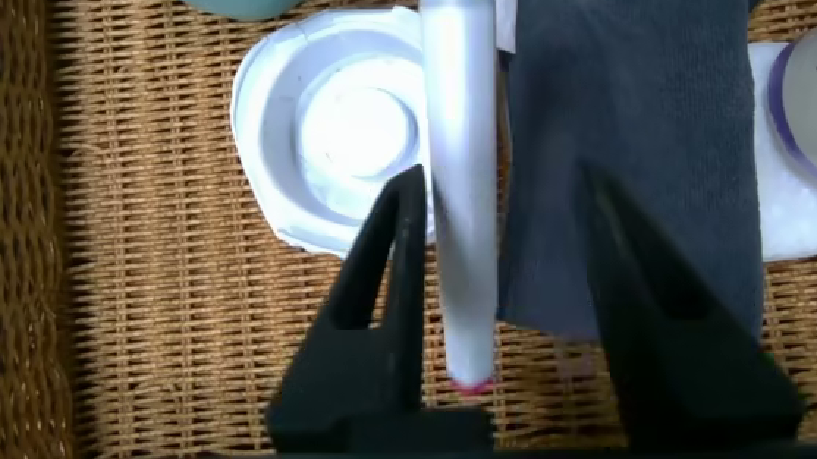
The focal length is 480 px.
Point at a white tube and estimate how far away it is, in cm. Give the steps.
Pixel: (456, 151)
Opposite edges: (432, 159), (497, 155)
Apparent size = sqrt((497 - 432)^2 + (159 - 155)^2) = 65 px
Real size: about 1.5 cm
Depth = focal length * real size / apparent size = 480 * 1.5 / 65 = 11.1 cm
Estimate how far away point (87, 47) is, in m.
0.23
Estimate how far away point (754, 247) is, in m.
0.16
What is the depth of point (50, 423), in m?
0.21
